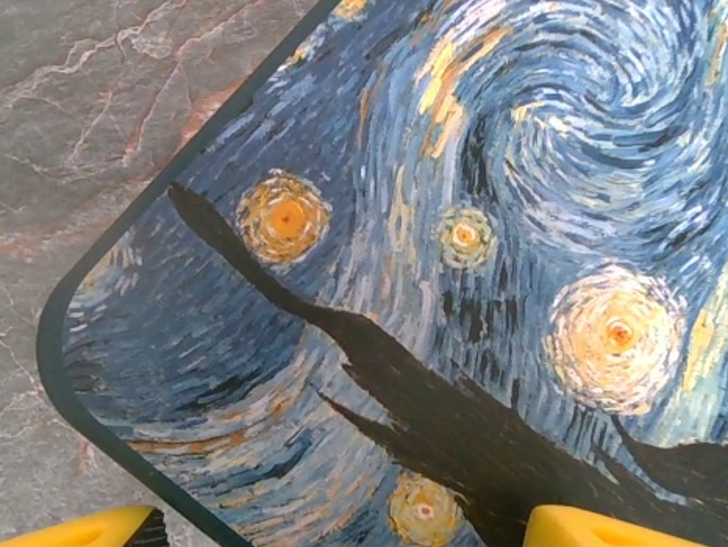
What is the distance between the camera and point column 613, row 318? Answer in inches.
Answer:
Approximately 3.6 in.
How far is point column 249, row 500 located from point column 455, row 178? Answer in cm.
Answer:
Approximately 5.4 cm.
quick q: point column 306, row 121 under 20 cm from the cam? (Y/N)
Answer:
Y.
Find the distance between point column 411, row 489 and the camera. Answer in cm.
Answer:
Approximately 8.6 cm.
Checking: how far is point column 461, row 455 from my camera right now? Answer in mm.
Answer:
Approximately 88 mm.
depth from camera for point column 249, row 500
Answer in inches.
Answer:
Approximately 3.3 in.
